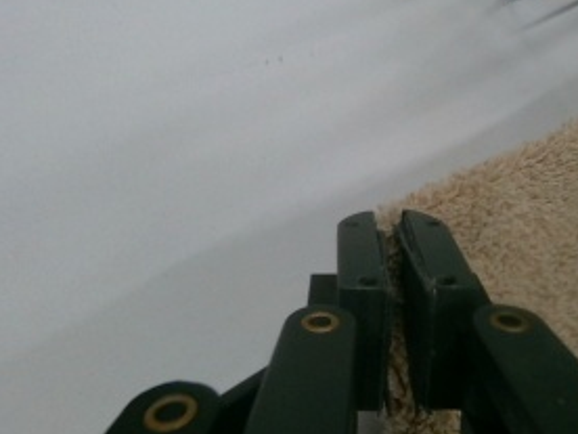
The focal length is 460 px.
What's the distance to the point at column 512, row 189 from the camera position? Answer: 124 mm
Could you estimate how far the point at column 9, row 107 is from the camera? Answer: 172 mm
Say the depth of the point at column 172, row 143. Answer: 170 mm
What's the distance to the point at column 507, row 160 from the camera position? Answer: 127 mm
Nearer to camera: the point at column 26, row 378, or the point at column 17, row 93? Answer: the point at column 26, row 378
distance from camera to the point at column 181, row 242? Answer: 149 mm
